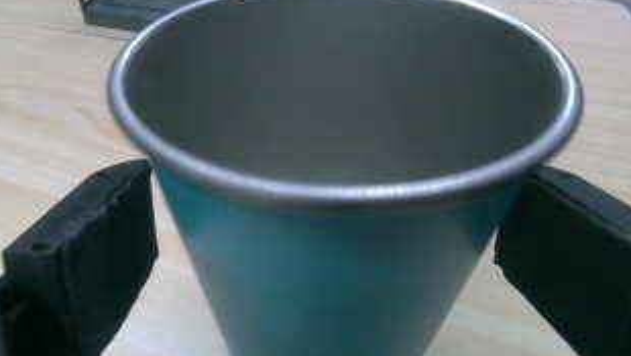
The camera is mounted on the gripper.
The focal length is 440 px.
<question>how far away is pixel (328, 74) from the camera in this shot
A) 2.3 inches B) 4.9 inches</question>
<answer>B)</answer>
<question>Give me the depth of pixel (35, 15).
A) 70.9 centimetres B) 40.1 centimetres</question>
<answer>B)</answer>
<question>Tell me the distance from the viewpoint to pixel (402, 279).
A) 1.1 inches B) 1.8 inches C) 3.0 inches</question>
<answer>C)</answer>
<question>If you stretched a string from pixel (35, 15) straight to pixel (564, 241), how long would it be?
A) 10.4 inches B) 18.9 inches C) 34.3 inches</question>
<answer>B)</answer>
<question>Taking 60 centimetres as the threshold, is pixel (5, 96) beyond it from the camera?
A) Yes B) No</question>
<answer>B)</answer>
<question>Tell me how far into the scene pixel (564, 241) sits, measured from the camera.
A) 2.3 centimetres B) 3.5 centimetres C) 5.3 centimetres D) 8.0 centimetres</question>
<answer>D)</answer>
